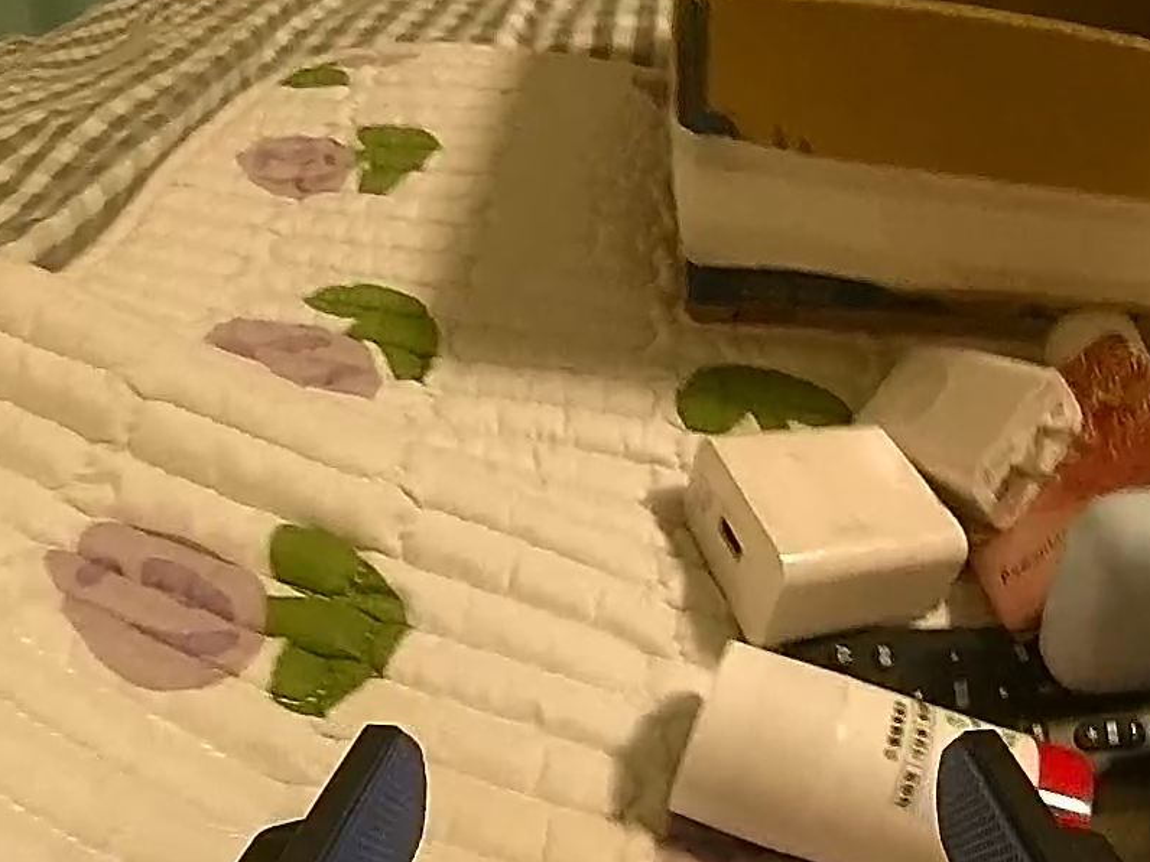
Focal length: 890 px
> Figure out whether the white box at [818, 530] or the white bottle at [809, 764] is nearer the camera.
The white bottle sits closer.
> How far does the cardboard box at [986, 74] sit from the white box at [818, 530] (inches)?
I get 4.5 inches.
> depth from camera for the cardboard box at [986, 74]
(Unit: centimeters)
The camera is 17.8 centimeters from the cardboard box at [986, 74].
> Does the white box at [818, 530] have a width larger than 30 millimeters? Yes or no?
Yes
